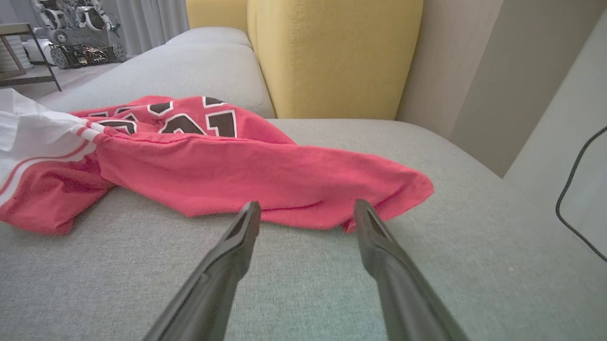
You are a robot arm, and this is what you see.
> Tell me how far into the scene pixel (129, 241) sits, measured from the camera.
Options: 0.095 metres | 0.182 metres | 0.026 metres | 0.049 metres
0.182 metres
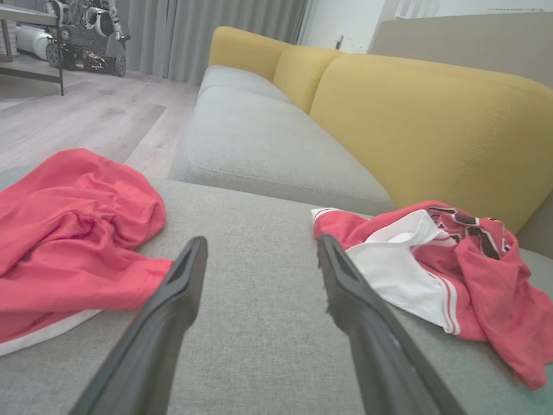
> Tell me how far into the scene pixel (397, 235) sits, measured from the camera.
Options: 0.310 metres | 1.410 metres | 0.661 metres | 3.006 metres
0.310 metres
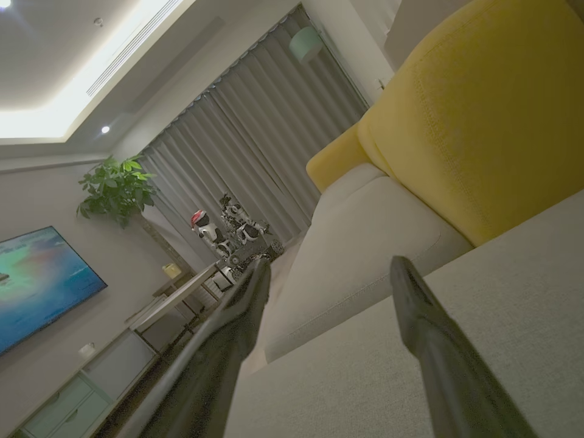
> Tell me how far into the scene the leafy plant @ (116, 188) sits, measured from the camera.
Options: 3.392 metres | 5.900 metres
3.392 metres
